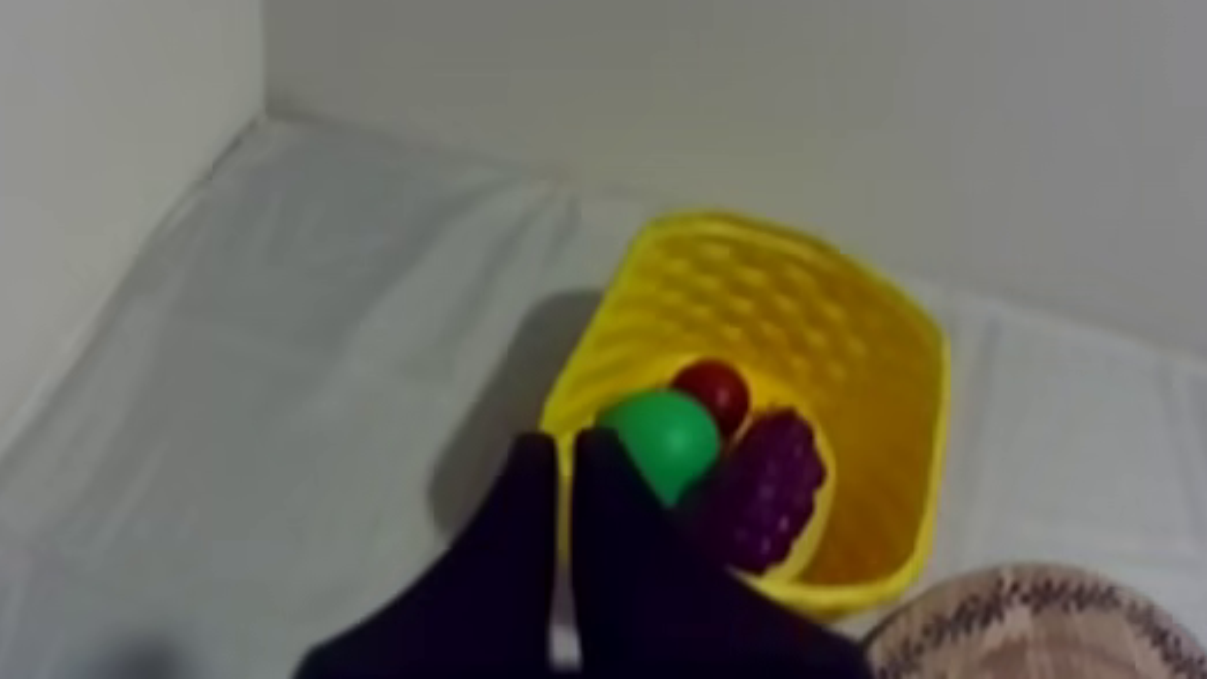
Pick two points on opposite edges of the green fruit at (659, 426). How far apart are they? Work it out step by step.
Actual size ~ 5.8 cm
Endpoints: (632, 393), (701, 477)
Size in pixels = sqrt((701 - 632)**2 + (477 - 393)**2) = 109 px
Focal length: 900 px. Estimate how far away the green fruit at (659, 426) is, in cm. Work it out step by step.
Distance = focal length * actual size / size in pixels = 900 * 5.8 / 109 = 47.9 cm
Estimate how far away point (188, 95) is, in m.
0.606
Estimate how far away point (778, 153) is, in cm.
64.6
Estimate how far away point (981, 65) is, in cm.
55.6
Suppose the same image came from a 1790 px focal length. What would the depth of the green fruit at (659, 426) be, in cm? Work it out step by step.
Distance = focal length * actual size / size in pixels = 1790 * 5.8 / 109 = 95.2 cm
